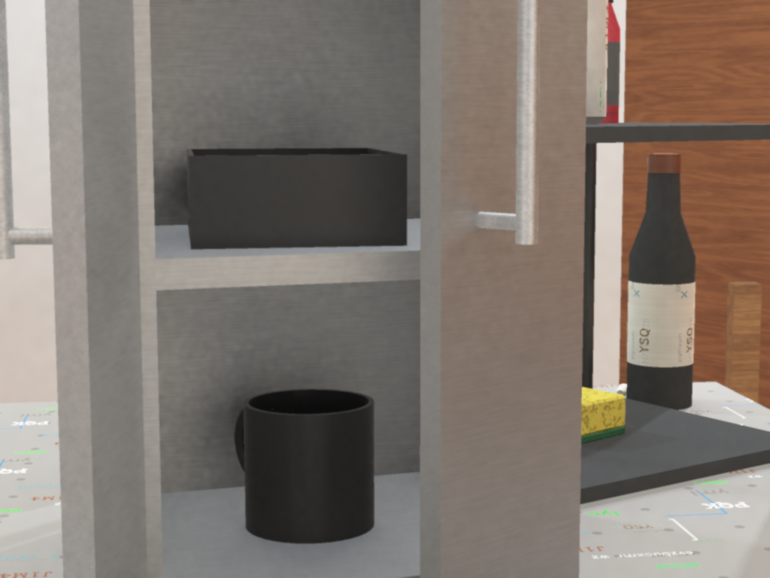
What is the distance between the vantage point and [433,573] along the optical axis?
71.2 centimetres

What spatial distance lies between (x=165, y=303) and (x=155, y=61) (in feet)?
0.519

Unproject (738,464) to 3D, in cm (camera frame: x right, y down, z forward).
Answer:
(26.7, 13.3, 106.5)

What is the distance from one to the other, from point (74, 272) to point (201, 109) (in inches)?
13.70

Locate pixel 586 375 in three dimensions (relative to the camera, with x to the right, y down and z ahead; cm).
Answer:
(18.8, 8.0, 131.4)

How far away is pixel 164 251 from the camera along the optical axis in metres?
0.752

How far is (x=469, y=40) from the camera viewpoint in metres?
0.690

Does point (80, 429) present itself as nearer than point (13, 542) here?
Yes

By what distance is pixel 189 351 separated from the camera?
94.1cm

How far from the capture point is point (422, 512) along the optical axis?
713 mm

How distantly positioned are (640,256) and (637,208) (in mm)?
4009

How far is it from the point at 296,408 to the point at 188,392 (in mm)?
86

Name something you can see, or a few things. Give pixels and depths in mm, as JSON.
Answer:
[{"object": "mug", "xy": [307, 464], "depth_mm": 830}]

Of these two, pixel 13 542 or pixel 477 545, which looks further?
pixel 13 542

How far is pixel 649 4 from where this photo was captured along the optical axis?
5086 millimetres

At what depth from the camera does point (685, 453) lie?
1073 mm

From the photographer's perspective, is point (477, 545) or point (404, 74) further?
point (404, 74)

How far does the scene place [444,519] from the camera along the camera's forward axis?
70.7cm
